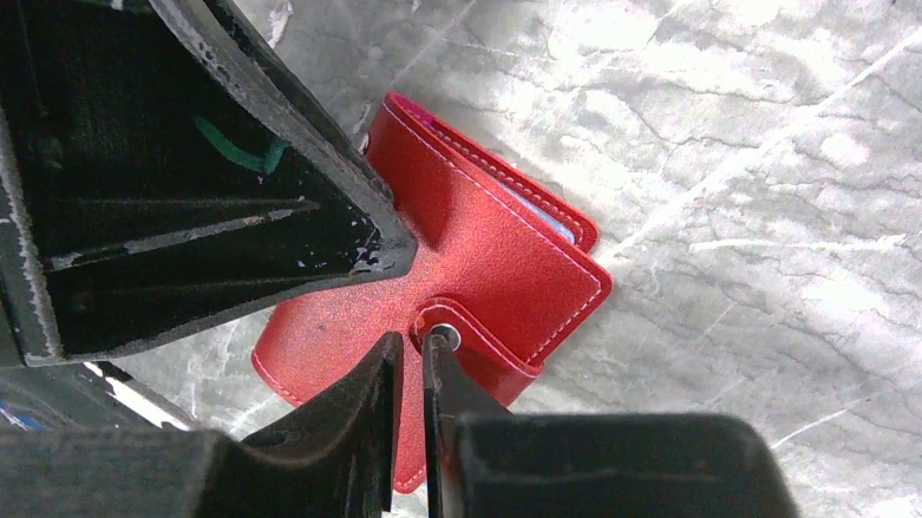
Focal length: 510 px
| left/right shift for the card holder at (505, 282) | right 1.0 inches |
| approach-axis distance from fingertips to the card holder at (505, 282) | 0.4 inches |
